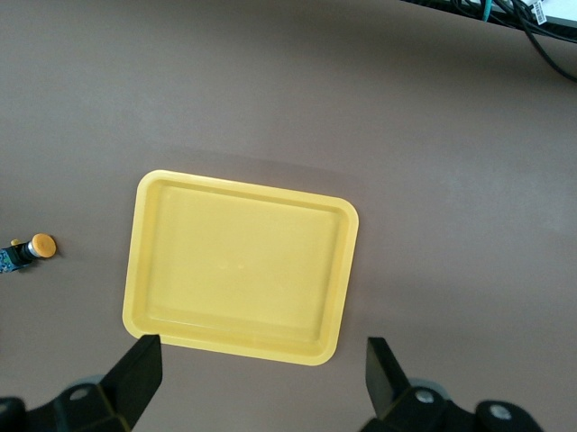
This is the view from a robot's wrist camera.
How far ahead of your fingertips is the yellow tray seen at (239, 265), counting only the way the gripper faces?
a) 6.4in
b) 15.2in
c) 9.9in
b)
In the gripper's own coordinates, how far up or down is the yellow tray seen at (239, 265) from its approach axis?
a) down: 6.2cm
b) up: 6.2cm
a)
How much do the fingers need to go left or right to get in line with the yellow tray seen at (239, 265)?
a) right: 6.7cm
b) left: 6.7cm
b)
